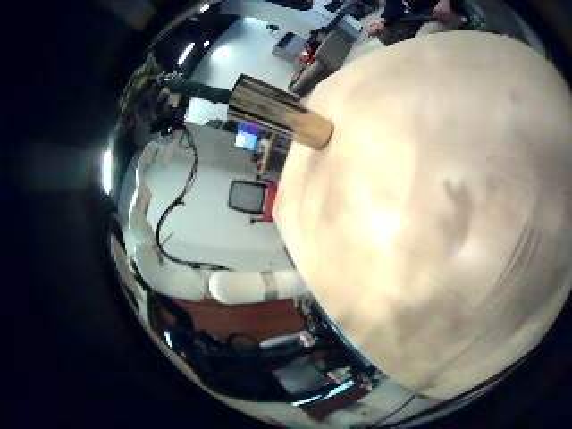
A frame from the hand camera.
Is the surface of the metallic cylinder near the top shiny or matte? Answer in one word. Shiny
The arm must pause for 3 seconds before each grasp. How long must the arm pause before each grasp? The arm must pause for 3 seconds before each grasp.
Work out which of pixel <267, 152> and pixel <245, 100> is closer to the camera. pixel <245, 100>
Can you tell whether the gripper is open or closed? No, the gripper's jaws can't be made out clearly enough to tell.
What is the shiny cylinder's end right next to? The large pale, cream-coloured surface
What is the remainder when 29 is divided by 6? The remainder is 5
